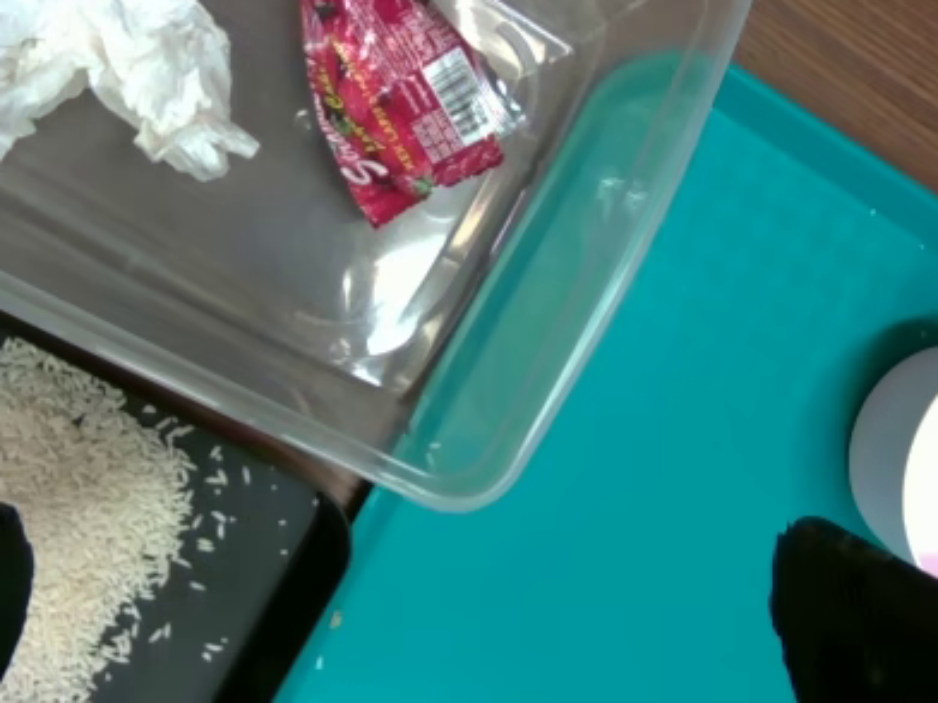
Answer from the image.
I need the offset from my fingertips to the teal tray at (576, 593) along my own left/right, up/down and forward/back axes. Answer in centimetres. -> 7.5 centimetres right, then 20.0 centimetres down, then 17.0 centimetres forward.
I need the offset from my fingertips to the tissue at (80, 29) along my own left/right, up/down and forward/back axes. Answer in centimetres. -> 10.1 centimetres left, then 3.4 centimetres up, then 18.0 centimetres forward.
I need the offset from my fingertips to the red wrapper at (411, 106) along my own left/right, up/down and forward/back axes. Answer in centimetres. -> 0.3 centimetres right, then 0.2 centimetres up, then 21.1 centimetres forward.
